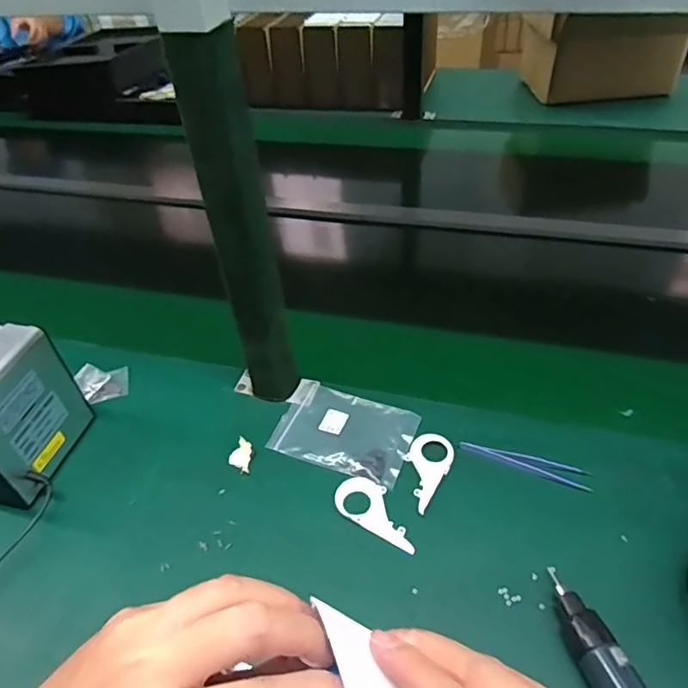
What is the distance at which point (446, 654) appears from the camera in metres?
0.231

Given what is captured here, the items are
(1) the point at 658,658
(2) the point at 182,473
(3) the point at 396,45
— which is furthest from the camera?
(3) the point at 396,45

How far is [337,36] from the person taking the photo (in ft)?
4.289

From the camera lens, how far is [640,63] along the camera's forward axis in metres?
1.241

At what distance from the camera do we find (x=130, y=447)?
0.620m

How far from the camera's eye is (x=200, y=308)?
73.2cm

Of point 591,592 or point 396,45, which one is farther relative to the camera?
point 396,45

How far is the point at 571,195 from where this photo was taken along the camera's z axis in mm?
1423

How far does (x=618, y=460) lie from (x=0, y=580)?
0.621 m

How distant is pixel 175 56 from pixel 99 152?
2.215m

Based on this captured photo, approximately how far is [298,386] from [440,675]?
1.543ft

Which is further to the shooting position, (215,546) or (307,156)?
(307,156)

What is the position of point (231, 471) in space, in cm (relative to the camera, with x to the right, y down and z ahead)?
(-12.1, 13.8, 58.0)

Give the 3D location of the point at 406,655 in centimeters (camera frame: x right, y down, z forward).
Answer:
(2.6, 12.8, 22.1)

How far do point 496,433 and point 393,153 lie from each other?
3.273 feet

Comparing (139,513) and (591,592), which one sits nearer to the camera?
(591,592)

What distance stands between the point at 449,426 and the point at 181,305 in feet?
1.303

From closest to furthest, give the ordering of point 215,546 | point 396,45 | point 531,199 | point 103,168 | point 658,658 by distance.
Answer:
point 658,658, point 215,546, point 396,45, point 531,199, point 103,168

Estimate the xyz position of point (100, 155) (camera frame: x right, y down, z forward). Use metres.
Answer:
(-1.056, -0.817, 2.323)

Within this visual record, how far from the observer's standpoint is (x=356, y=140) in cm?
135.0

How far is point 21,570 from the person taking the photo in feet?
1.702

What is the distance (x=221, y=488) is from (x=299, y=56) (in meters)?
1.191

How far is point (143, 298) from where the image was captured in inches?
29.94
